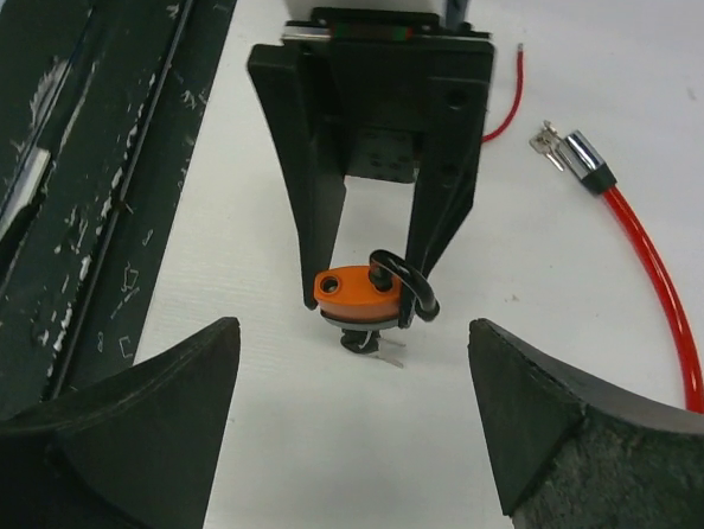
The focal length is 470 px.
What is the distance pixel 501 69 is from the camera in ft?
1.504

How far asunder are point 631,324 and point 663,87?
295mm

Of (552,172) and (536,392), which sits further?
(552,172)

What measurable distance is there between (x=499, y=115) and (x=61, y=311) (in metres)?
0.391

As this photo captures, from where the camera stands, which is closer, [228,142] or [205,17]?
[228,142]

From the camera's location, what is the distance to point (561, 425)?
82mm

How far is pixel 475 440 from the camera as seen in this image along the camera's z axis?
318 millimetres

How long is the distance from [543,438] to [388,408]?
0.233 metres

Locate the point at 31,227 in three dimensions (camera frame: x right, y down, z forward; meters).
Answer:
(-0.212, -0.025, 0.305)

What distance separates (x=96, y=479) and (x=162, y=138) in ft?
1.099

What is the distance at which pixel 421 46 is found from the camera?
0.528ft

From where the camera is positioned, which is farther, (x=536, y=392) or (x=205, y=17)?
(x=205, y=17)

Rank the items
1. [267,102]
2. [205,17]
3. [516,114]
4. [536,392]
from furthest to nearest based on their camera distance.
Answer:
[516,114] → [205,17] → [267,102] → [536,392]

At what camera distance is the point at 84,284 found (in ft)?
0.994

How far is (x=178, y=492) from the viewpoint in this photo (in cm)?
9.9

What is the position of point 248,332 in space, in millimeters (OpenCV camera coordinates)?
(-70, 46, 312)

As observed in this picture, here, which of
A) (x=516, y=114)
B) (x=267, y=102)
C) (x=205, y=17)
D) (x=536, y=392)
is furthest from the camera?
(x=516, y=114)

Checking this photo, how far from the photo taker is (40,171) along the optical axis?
0.320 metres

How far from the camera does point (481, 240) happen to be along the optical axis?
1.246ft

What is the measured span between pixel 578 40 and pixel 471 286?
332mm

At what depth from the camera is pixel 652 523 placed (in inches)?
2.37

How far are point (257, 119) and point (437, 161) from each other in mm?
235

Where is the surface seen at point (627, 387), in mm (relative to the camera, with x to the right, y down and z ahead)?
(217, 97, 359)
